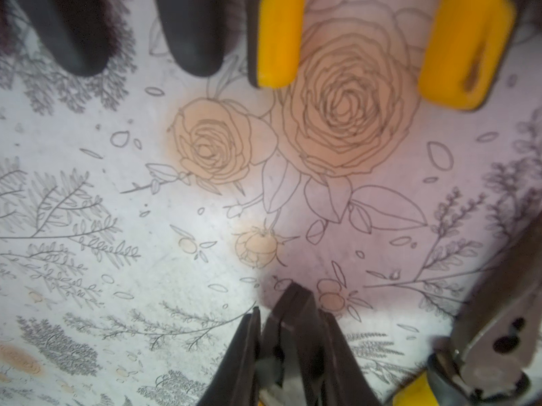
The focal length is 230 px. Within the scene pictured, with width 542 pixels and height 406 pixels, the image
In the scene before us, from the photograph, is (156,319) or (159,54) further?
(156,319)

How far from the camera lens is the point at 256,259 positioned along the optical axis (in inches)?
3.79

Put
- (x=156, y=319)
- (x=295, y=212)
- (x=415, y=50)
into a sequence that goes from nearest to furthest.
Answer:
1. (x=415, y=50)
2. (x=295, y=212)
3. (x=156, y=319)

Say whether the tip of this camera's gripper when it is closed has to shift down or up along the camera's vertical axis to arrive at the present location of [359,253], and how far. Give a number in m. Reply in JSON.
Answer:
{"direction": "up", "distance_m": 0.031}

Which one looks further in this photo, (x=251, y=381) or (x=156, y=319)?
(x=156, y=319)

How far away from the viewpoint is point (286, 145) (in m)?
0.071

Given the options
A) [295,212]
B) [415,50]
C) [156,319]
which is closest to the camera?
[415,50]

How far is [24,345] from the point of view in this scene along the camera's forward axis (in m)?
0.170

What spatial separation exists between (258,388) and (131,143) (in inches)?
3.18

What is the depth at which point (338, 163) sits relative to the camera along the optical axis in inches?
2.80

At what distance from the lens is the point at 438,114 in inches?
2.34

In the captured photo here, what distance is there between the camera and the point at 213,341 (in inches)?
5.17

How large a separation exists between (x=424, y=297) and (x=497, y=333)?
0.023 m

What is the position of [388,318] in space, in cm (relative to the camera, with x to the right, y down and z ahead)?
(5.3, 4.8, 10.0)

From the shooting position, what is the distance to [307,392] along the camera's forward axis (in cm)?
7.3

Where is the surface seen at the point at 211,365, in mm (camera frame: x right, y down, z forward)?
(-36, 93, 145)

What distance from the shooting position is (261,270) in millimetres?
99

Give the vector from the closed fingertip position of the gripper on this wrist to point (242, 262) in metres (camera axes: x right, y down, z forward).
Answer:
(-0.019, -0.026, 0.003)

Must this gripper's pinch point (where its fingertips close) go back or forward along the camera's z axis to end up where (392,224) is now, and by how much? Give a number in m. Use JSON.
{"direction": "back", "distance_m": 0.018}

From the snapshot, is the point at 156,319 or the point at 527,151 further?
the point at 156,319

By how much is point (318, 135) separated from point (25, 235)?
0.140 m

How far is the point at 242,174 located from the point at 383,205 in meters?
0.049

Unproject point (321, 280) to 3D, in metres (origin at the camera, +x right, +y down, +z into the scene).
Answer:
(0.022, 0.031, 0.096)

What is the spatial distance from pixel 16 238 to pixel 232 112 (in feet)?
0.408

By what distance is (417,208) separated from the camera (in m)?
0.073

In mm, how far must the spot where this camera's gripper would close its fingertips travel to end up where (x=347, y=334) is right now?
35

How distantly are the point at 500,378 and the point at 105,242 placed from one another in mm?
169
